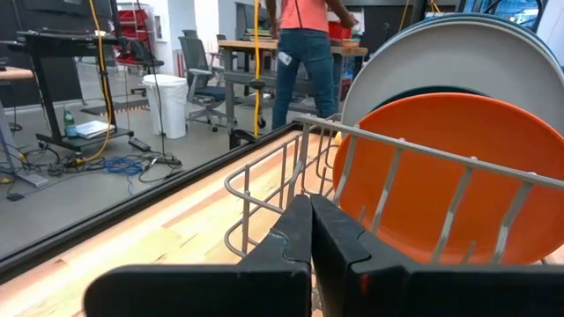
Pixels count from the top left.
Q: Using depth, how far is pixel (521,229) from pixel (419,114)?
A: around 0.138 metres
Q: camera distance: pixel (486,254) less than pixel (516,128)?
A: no
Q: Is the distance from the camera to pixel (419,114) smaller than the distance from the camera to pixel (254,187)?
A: yes
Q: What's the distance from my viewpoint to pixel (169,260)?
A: around 0.350 metres
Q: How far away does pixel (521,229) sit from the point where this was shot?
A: around 0.252 metres
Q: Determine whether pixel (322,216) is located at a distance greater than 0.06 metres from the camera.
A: yes
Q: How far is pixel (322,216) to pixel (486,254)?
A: around 0.280 metres
